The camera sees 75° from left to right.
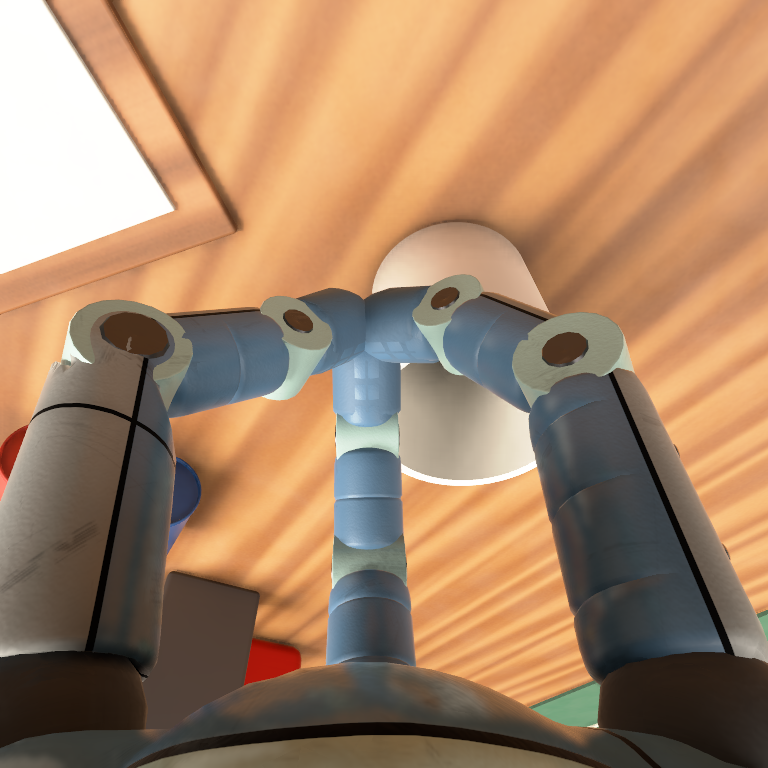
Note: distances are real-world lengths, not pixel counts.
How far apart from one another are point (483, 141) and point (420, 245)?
0.168 feet

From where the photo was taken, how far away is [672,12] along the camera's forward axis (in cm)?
18.8

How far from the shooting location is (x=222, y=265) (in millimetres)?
256

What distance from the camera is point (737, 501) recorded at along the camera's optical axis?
398mm

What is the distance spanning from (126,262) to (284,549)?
28.5 cm

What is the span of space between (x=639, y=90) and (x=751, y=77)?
1.74 inches

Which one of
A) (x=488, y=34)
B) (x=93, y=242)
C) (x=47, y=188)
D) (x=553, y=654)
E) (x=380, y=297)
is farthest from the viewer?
(x=553, y=654)

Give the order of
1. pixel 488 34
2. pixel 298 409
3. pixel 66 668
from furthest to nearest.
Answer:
pixel 298 409 > pixel 488 34 > pixel 66 668

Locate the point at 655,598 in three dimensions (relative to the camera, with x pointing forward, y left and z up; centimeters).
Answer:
(5.1, -2.8, -2.2)

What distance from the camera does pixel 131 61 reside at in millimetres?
192

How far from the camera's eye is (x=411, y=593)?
19.61 inches

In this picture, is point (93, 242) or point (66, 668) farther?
point (93, 242)

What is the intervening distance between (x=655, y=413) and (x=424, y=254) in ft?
0.540

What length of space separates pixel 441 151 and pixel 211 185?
10.4 cm

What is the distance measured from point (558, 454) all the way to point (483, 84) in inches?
7.43

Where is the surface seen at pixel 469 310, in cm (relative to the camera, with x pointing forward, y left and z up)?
(9.9, -1.7, 1.5)

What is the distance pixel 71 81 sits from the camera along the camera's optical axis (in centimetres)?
19.4

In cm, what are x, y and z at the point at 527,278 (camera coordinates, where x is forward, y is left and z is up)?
(21.6, -6.2, 4.6)

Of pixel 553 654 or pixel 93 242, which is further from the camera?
pixel 553 654

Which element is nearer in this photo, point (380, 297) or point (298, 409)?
point (380, 297)

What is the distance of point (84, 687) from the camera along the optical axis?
46mm

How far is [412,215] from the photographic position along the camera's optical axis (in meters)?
0.240

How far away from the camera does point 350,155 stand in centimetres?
22.1
